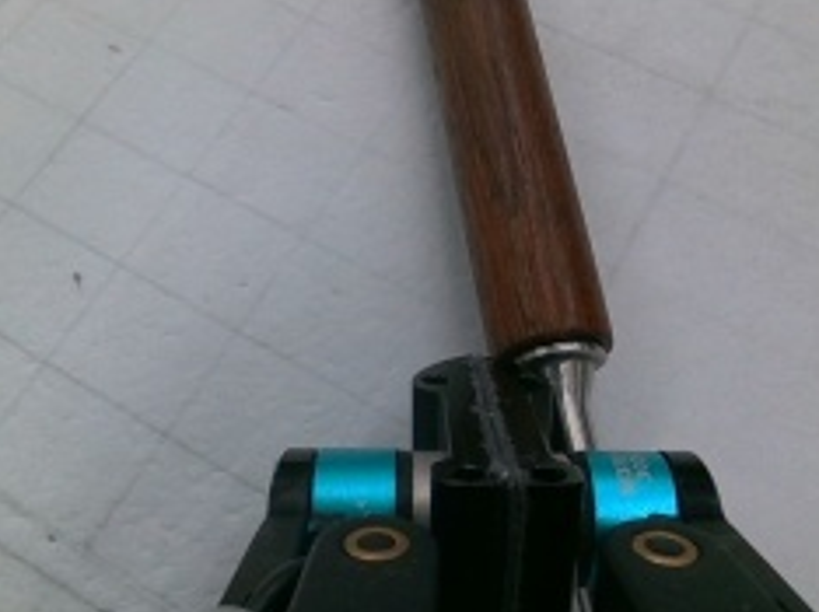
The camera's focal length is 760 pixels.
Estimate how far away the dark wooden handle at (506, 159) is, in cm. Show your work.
True span: about 1.4 cm
Opposite edges: (457, 172), (563, 146)
Apparent span = sqrt((563 - 457)^2 + (172 - 146)^2) = 109 px
Depth = focal length * true span / apparent span = 760 * 1.4 / 109 = 9.8 cm
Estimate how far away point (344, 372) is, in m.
0.117
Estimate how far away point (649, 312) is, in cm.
12.0
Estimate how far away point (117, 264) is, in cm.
12.4
